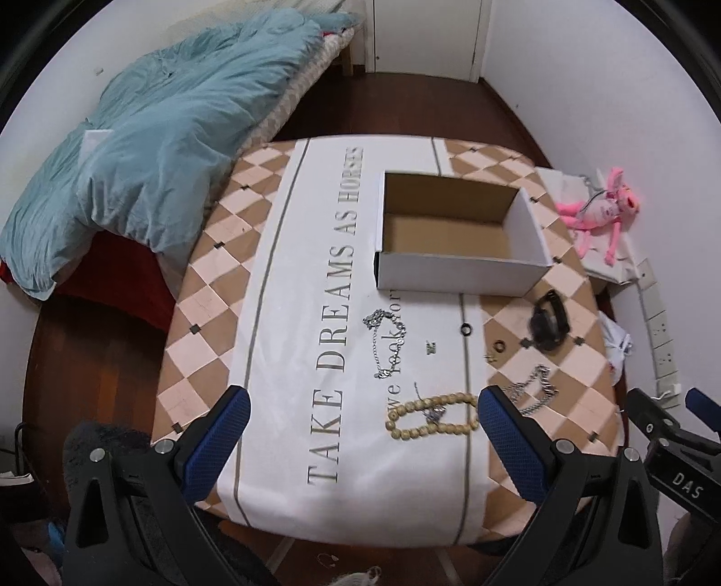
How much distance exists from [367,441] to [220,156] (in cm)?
45.6

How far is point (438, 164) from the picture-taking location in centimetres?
40.1

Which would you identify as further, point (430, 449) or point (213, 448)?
point (430, 449)

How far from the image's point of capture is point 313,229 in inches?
13.40

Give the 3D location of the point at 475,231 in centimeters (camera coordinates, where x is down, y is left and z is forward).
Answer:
(-8.0, -14.7, 33.0)

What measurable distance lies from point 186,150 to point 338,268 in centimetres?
28.7

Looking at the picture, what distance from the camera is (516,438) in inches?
2.82

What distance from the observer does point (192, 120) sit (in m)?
0.305

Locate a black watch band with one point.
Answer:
[548,325]

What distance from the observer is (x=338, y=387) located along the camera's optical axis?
0.820 ft

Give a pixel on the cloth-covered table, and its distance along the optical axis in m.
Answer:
(288, 280), 0.307 m

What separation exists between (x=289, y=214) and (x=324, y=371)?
0.215 m

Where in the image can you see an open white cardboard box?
(460, 271)

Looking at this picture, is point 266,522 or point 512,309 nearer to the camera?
point 266,522

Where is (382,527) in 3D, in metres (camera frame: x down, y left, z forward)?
(0.212, -0.020, 0.185)

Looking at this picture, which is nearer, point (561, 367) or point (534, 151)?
point (561, 367)

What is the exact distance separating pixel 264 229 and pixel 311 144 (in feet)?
0.675

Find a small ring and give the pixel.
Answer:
[499,346]

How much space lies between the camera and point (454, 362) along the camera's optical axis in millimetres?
257

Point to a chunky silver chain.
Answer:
(532, 390)

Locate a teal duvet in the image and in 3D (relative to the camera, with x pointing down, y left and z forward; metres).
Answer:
[157, 148], at (-0.208, 0.286, 0.275)

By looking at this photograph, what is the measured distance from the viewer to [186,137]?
0.296 m

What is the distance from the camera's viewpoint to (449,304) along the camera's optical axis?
28.7cm
